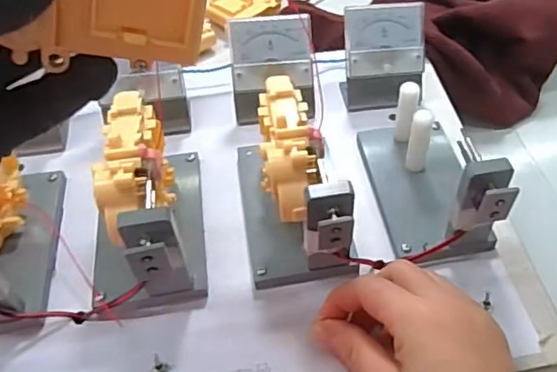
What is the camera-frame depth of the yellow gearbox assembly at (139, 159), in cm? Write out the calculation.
Opposite edges: (130, 91), (116, 246)
Physical span across the view ≈ 9.6 cm
Apparent span = sqrt((130 - 116)^2 + (246 - 91)^2) = 156 px
Focal length ≈ 550 px
Distance = focal length * physical span / apparent span = 550 * 9.6 / 156 = 33.8 cm
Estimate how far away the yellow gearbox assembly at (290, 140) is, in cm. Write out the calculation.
Opposite edges: (288, 76), (295, 223)
Physical span across the view ≈ 9.3 cm
Apparent span = sqrt((295 - 288)^2 + (223 - 76)^2) = 147 px
Distance = focal length * physical span / apparent span = 550 * 9.3 / 147 = 34.8 cm
